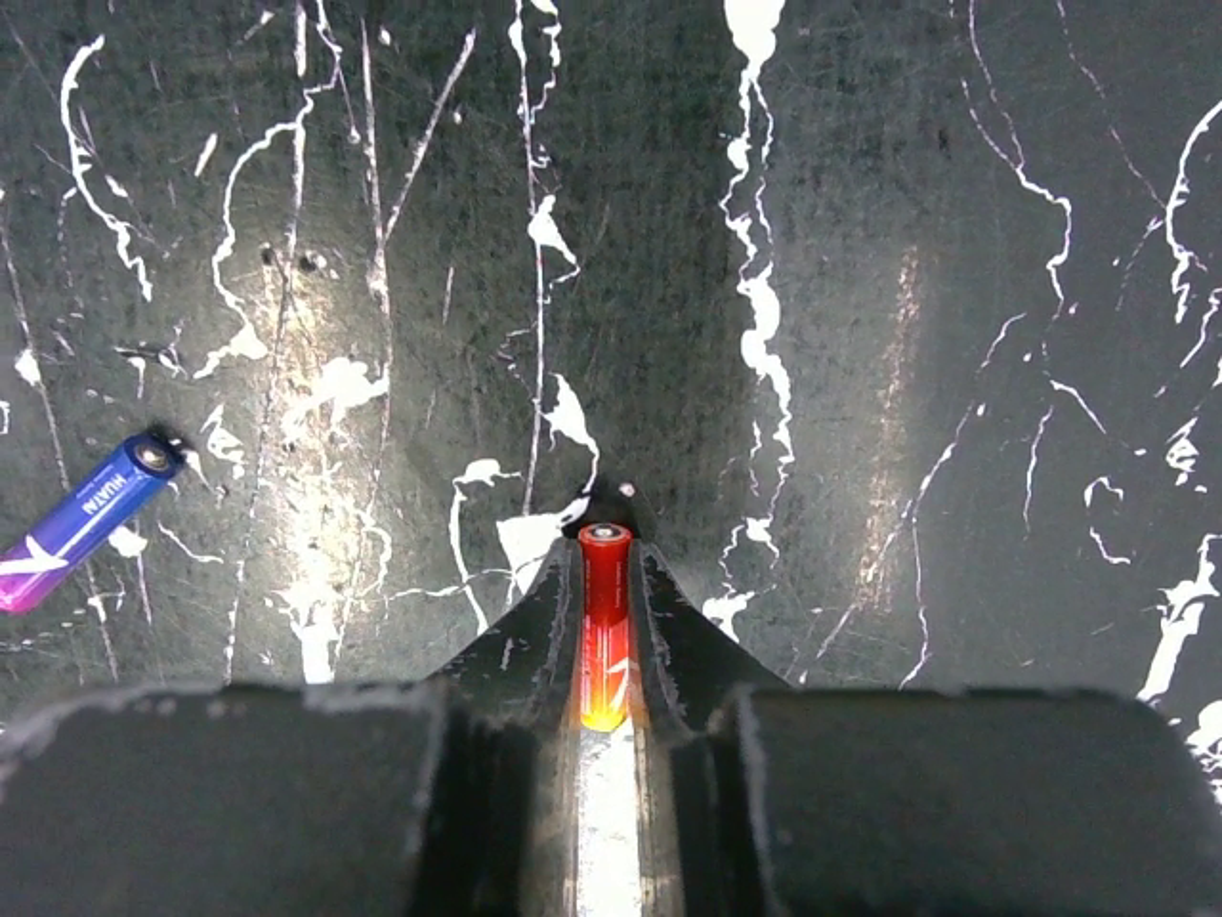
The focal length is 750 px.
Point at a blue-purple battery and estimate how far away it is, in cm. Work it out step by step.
Position in the image: (86, 520)
Endpoints: (65, 496), (106, 539)
Span in the image = sqrt((106 - 65)^2 + (539 - 496)^2) = 59 px
Real span ≈ 1.0 cm
Distance = focal length * real span / span in the image = 750 * 1.0 / 59 = 12.7 cm
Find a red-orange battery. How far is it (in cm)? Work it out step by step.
Position in the image: (606, 640)
Endpoints: (606, 524), (606, 730)
Span in the image = 730 - 524 = 206 px
Real span ≈ 4.3 cm
Distance = focal length * real span / span in the image = 750 * 4.3 / 206 = 15.7 cm
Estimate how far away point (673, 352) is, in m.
0.14
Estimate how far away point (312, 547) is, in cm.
14.9
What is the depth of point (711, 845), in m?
0.06
